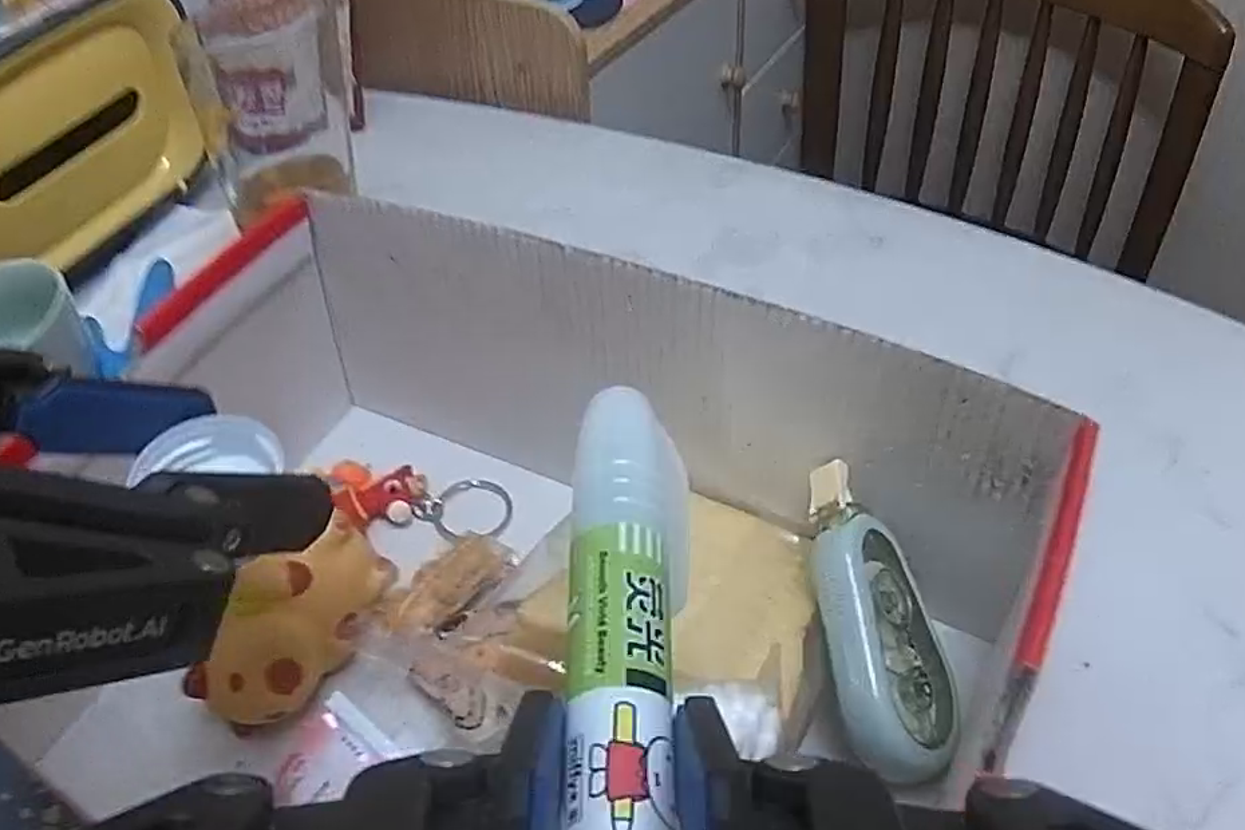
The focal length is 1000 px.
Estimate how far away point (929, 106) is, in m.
1.026
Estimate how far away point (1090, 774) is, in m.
0.293
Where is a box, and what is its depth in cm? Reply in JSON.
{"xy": [378, 334], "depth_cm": 37.4}
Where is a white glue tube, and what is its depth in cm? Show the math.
Location: (624, 550)
Edges: (568, 689), (669, 691)
Size in pixels = √((669 - 568)² + (691 - 689)²) = 101 px
True size ≈ 1.5 cm
Depth = focal length · true size / size in pixels = 1000 · 1.5 / 101 = 14.9 cm
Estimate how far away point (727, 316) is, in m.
0.292
